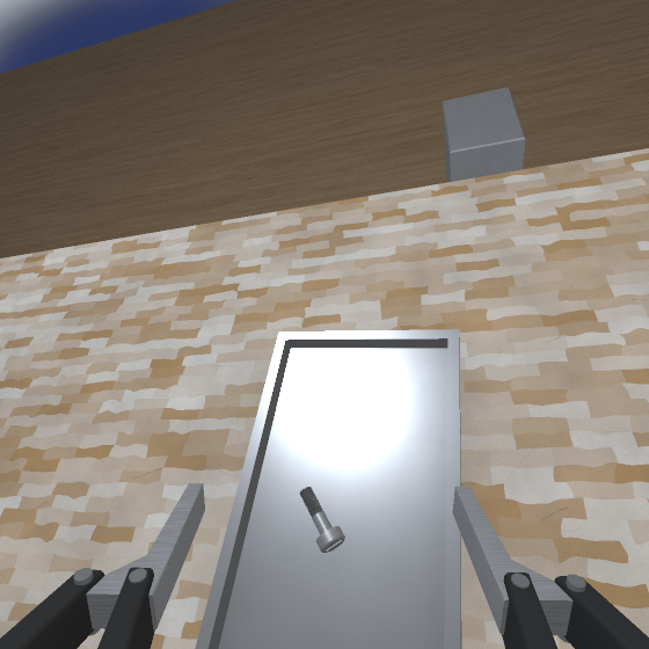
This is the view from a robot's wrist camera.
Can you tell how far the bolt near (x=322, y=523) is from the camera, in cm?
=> It's 24.7 centimetres away.
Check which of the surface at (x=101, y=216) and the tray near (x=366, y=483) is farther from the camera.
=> I'd go with the surface at (x=101, y=216).
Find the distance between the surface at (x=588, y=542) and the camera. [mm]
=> Maybe 222 millimetres.
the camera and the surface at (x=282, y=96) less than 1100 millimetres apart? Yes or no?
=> No
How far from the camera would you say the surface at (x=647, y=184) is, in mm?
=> 342 millimetres or so.
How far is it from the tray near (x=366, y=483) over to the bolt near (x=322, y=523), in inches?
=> Roughly 1.4 inches.
